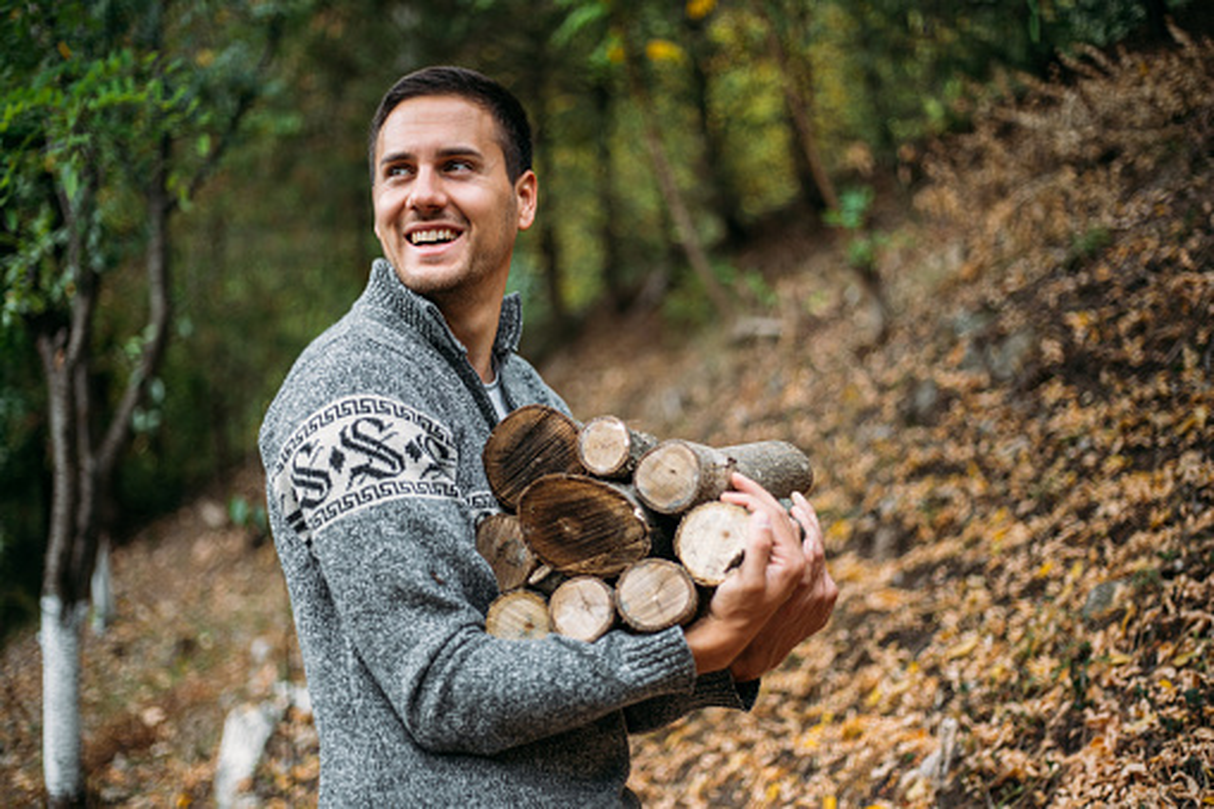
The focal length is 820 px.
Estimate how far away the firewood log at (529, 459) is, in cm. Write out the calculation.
Edge pixels: (487, 479), (578, 427)
Actual size ≈ 23.0 cm
Size in the image = √((578 - 487)² + (479 - 427)²) = 105 px
Distance = focal length × actual size / size in the image = 820 × 23.0 / 105 = 179.6 cm
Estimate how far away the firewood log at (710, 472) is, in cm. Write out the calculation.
Edge pixels: (632, 478), (813, 478)
Actual size ≈ 39.5 cm
Size in the image = 813 - 632 = 181 px
Distance = focal length × actual size / size in the image = 820 × 39.5 / 181 = 179.0 cm
